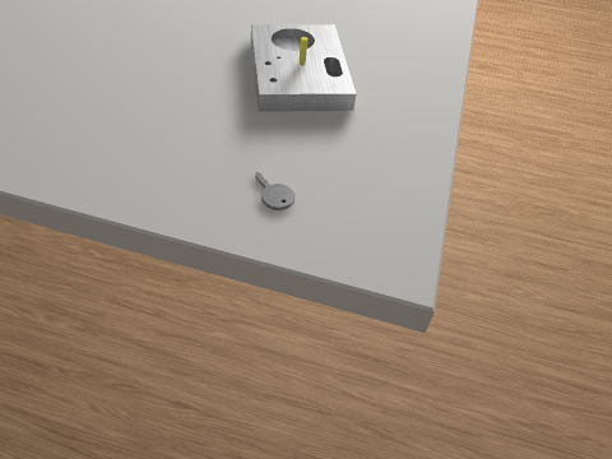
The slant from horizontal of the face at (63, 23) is 0 degrees.
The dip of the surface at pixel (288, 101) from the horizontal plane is 89 degrees.
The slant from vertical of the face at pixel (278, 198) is 89 degrees.
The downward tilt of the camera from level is 47 degrees.
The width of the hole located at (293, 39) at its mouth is 4.5cm.
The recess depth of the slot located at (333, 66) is 1.5cm.
